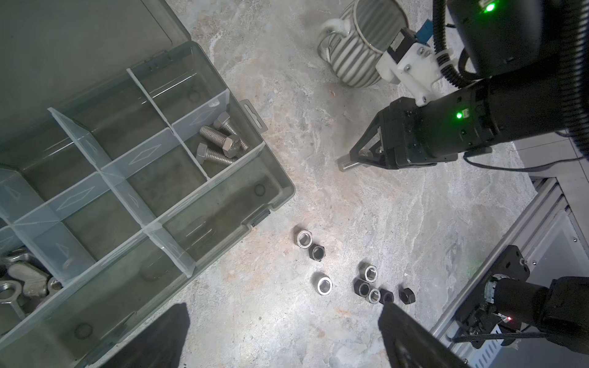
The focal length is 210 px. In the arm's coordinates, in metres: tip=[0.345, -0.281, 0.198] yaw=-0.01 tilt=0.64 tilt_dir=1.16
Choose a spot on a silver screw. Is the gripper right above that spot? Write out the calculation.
Silver screw: at (225, 142)
Going straight down, the gripper lands at: (243, 252)
Error right in the image ≈ -0.027 m
Error up in the image ≈ 0.125 m
Image right, in the arm's axes = (cos(yaw), sin(yaw)) = (cos(-0.01), sin(-0.01)) = (1.000, -0.010)
Image up, in the arm's axes = (-sin(yaw), cos(yaw)) = (0.010, 1.000)
Move = error right × image right + error up × image up = -0.027 × (1.000, -0.010) + 0.125 × (0.010, 1.000) = (-0.026, 0.125) m
New position = tip + move = (0.345, -0.281) + (-0.026, 0.125) = (0.319, -0.156) m
Length of the move = √((-0.026)² + 0.125²) = 0.128 m
Lined up (within 0.02 m)? 0.128 ≥ 0.02, so no
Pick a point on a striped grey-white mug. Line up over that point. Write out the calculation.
Striped grey-white mug: at (356, 36)
Going straight down, the gripper lands at: (243, 252)
Error right in the image ≈ 0.124 m
Error up in the image ≈ 0.250 m
Image right, in the arm's axes = (cos(yaw), sin(yaw)) = (cos(-0.01), sin(-0.01)) = (1.000, -0.010)
Image up, in the arm's axes = (-sin(yaw), cos(yaw)) = (0.010, 1.000)
Move = error right × image right + error up × image up = 0.124 × (1.000, -0.010) + 0.250 × (0.010, 1.000) = (0.127, 0.249) m
New position = tip + move = (0.345, -0.281) + (0.127, 0.249) = (0.472, -0.032) m
Length of the move = √(0.127² + 0.249²) = 0.280 m
Lined up before moving (within 0.02 m)? 0.280 ≥ 0.02, so no
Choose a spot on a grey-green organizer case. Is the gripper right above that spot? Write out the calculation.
Grey-green organizer case: at (74, 197)
Going straight down, the gripper lands at: (243, 252)
Error right in the image ≈ -0.163 m
Error up in the image ≈ 0.060 m
Image right, in the arm's axes = (cos(yaw), sin(yaw)) = (cos(-0.01), sin(-0.01)) = (1.000, -0.010)
Image up, in the arm's axes = (-sin(yaw), cos(yaw)) = (0.010, 1.000)
Move = error right × image right + error up × image up = -0.163 × (1.000, -0.010) + 0.060 × (0.010, 1.000) = (-0.162, 0.062) m
New position = tip + move = (0.345, -0.281) + (-0.162, 0.062) = (0.183, -0.219) m
Length of the move = √((-0.162)² + 0.062²) = 0.173 m
Lined up (within 0.02 m)? 0.173 ≥ 0.02, so no
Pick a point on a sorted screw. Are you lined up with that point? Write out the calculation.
Sorted screw: at (221, 123)
Going straight down, the gripper lands at: (243, 252)
Error right in the image ≈ -0.033 m
Error up in the image ≈ 0.151 m
Image right, in the arm's axes = (cos(yaw), sin(yaw)) = (cos(-0.01), sin(-0.01)) = (1.000, -0.010)
Image up, in the arm's axes = (-sin(yaw), cos(yaw)) = (0.010, 1.000)
Move = error right × image right + error up × image up = -0.033 × (1.000, -0.010) + 0.151 × (0.010, 1.000) = (-0.031, 0.151) m
New position = tip + move = (0.345, -0.281) + (-0.031, 0.151) = (0.314, -0.130) m
Length of the move = √((-0.031)² + 0.151²) = 0.154 m
Lined up (within 0.02 m)? 0.154 ≥ 0.02, so no
